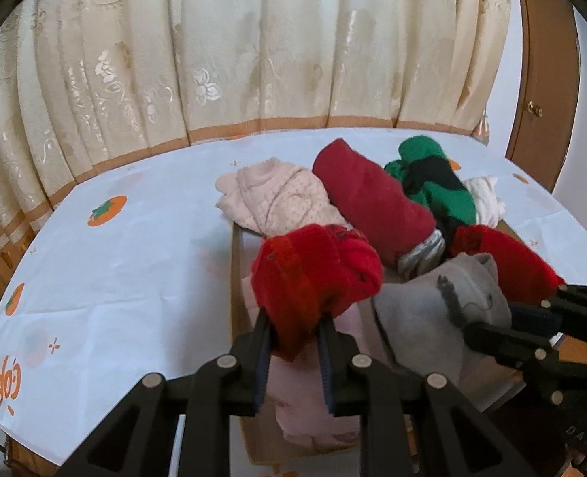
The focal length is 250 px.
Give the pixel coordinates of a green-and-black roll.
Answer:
(435,177)

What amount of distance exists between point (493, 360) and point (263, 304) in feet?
0.62

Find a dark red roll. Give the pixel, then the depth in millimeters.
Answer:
(375, 201), 193 millimeters

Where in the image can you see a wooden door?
[545,96]

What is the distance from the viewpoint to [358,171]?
8.48 inches

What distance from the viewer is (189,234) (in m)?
0.26

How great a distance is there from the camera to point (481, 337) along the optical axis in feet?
0.32

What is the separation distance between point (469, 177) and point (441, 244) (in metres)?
0.31

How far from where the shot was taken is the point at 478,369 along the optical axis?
0.418 feet

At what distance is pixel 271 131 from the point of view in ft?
1.72

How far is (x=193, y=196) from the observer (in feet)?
1.07

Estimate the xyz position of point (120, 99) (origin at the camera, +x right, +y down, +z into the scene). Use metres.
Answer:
(-0.365, -0.301, 0.365)

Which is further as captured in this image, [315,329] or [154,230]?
[154,230]

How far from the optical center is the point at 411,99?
506 mm

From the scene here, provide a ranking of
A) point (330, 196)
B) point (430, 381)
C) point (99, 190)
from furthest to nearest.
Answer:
point (99, 190) → point (330, 196) → point (430, 381)

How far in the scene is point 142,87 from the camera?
14.49 inches

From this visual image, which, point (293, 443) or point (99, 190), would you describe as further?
point (99, 190)

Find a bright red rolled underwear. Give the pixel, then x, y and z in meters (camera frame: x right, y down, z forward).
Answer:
(313, 275), at (0.009, 0.016, 0.108)

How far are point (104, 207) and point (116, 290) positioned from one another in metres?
0.22

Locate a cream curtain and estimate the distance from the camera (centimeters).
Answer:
(220, 56), 37.8 centimeters

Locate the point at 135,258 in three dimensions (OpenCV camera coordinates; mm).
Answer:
(-177, 20, 236)

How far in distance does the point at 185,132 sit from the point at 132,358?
0.48 meters

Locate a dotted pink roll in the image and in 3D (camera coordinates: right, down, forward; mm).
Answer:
[277,198], at (-13, -34, 206)
